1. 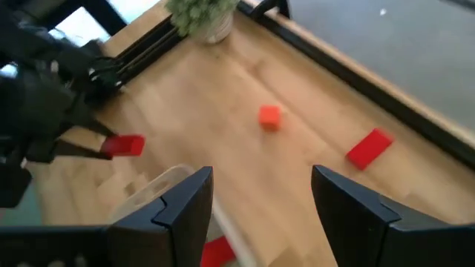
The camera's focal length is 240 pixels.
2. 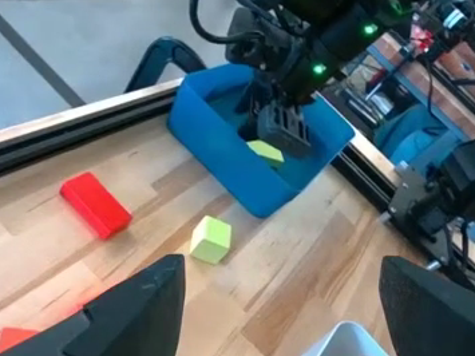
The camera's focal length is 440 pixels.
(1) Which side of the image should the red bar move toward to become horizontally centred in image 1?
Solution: left
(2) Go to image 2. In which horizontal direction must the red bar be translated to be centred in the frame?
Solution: right
